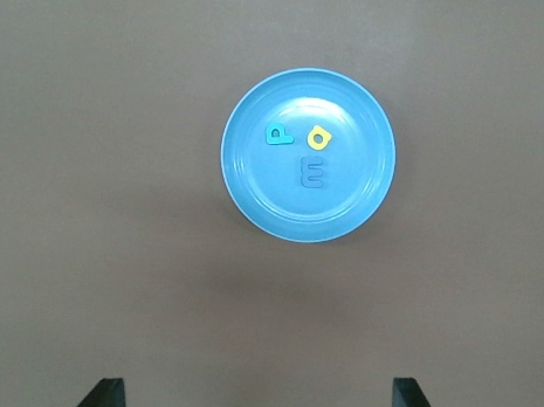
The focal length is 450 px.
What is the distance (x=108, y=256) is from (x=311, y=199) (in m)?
0.266

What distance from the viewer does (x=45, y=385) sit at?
61.7 centimetres

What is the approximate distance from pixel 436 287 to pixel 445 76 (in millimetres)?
254

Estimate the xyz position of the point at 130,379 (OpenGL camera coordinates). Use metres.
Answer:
(-0.190, -0.237, -0.608)

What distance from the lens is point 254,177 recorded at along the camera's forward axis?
540 millimetres

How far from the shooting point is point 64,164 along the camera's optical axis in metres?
0.558

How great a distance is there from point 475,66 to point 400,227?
20.3 cm

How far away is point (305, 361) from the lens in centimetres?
58.7

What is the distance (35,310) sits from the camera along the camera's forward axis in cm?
59.6

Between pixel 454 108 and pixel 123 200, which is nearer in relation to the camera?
pixel 454 108

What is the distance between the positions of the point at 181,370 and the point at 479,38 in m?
0.548

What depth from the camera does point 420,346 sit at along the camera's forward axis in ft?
1.883

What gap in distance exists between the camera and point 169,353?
59.8 cm

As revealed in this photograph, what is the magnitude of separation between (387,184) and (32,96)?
1.406 feet

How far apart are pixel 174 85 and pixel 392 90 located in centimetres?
25.1

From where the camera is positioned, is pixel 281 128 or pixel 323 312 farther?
pixel 323 312

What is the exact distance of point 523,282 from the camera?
55.0cm

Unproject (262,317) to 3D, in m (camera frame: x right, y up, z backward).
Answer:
(-0.012, -0.147, -0.579)

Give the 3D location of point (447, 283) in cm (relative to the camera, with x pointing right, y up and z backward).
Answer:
(22.0, -10.0, -55.6)

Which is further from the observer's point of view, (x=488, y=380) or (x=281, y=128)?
(x=488, y=380)

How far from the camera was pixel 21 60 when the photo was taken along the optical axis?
0.538m
